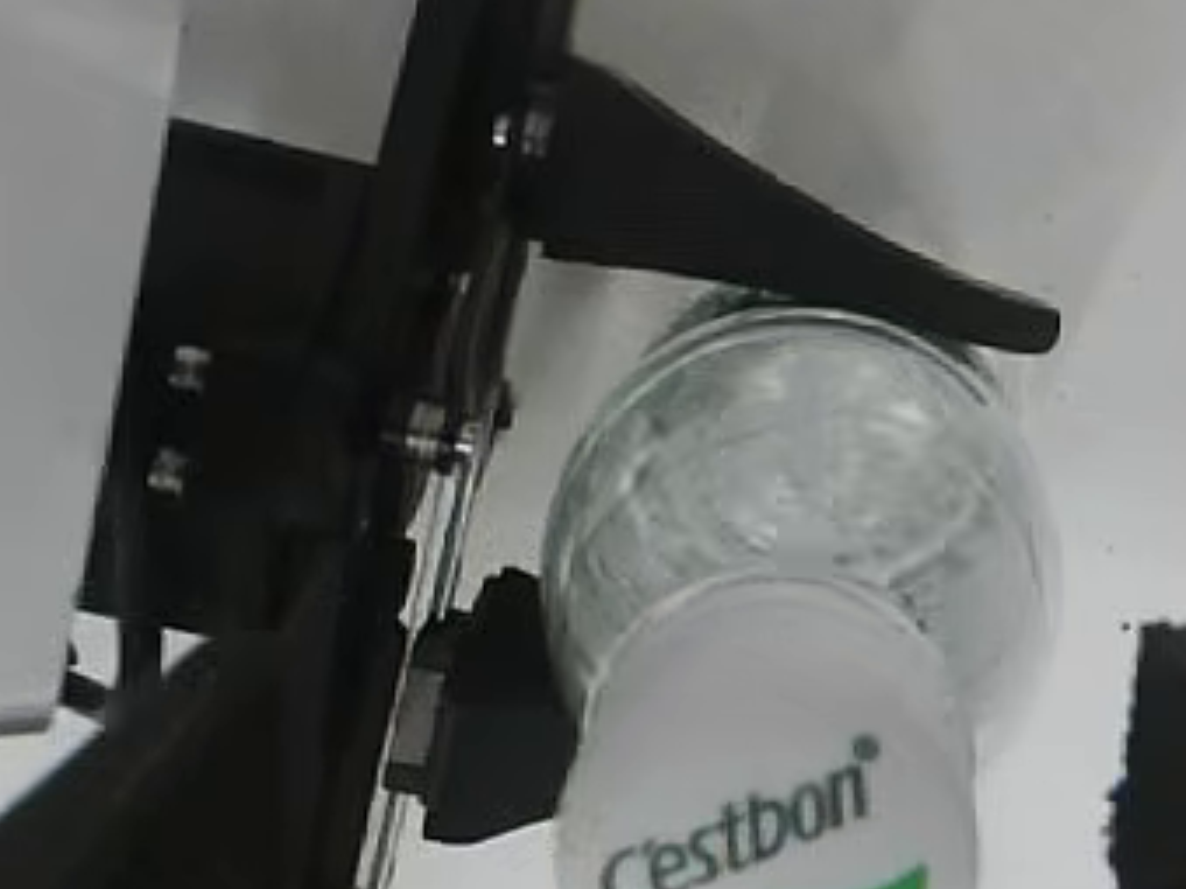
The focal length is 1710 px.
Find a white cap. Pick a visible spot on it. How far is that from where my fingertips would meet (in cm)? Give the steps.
Where the fingertips would meet: pixel (712, 761), depth ≈ 12.1 cm
White cap: pixel (764, 817), depth ≈ 13.2 cm
Forward = object depth - fingertip depth = 13.2 - 12.1 = 1.1 cm
Right of the fingertips ≈ 0.4 cm
Down from the fingertips ≈ 0.7 cm
Total distance = √(forward² + right² + down²) = √(1.1² + 0.4² + 0.7²) = 1.4 cm
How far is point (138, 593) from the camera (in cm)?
22.6
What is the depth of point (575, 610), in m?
0.209
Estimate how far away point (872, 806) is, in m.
0.131
